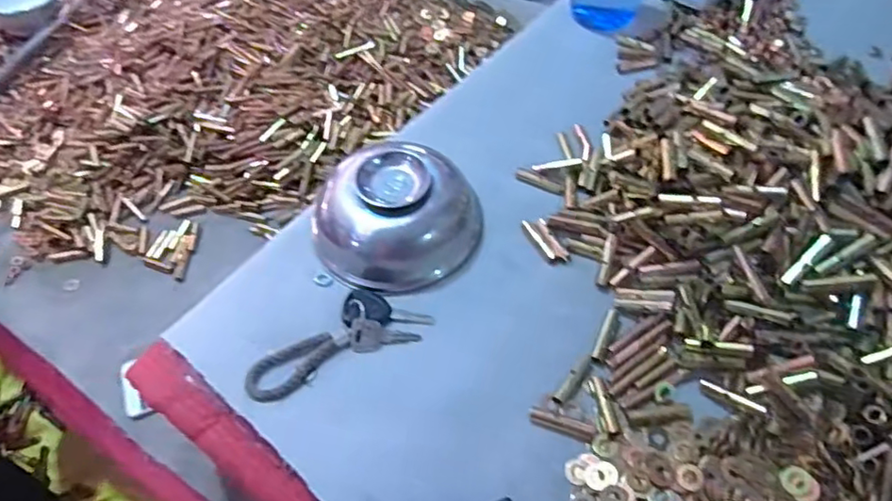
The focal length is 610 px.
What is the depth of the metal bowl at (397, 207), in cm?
49.7
